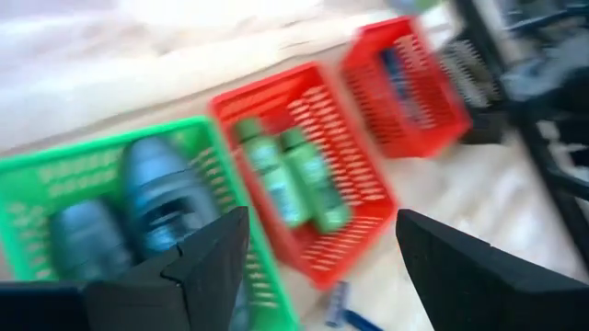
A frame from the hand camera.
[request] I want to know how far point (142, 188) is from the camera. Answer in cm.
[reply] 15.9 cm
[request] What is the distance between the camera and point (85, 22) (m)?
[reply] 0.219 m
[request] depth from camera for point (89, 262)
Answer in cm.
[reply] 15.4 cm
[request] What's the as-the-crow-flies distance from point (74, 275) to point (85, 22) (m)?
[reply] 0.182 m
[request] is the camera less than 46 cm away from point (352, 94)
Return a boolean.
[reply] true
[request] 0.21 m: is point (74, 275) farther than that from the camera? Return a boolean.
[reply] false
